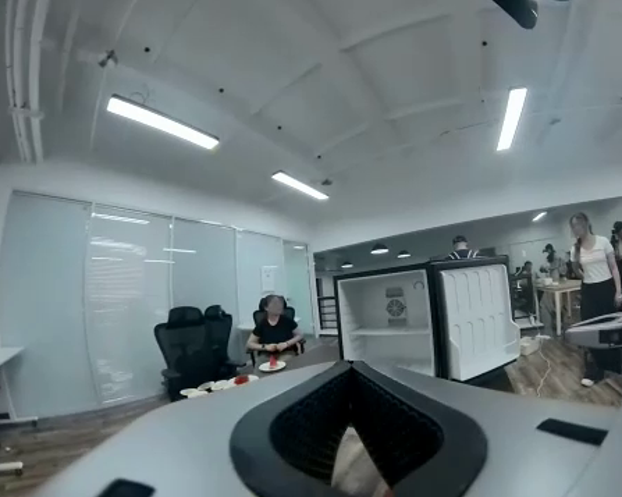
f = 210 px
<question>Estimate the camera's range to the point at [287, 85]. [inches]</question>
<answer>97.0 inches</answer>
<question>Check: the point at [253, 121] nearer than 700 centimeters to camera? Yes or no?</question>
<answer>yes</answer>
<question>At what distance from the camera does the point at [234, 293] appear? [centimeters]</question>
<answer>349.3 centimeters</answer>
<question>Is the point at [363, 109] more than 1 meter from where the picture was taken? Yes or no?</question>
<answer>yes</answer>
